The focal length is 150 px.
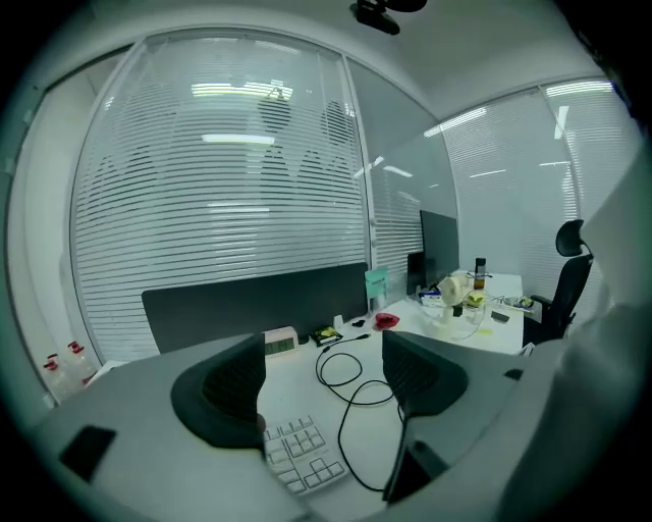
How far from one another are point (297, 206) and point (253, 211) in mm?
169

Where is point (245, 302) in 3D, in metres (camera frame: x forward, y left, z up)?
(0.442, 0.256, -0.134)

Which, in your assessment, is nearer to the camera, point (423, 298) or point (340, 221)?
point (340, 221)

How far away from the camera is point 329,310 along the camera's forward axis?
1.922ft

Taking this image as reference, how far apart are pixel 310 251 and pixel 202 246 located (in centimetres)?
38.8

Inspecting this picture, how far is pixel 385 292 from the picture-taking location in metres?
0.738

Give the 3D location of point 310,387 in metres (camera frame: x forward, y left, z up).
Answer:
(0.330, 0.042, -0.333)

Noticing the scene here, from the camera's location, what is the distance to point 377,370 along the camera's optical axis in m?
0.370

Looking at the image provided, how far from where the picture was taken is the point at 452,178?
136.8cm

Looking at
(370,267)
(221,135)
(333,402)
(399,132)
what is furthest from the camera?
(399,132)

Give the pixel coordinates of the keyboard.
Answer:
(307, 460)

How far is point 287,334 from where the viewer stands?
1.539 feet

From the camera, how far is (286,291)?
0.504m

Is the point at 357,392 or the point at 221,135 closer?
the point at 357,392

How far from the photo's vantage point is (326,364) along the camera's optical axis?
0.414 meters

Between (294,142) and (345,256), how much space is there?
54.2 cm

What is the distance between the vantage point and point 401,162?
88.0cm

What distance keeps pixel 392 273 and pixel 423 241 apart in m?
0.251
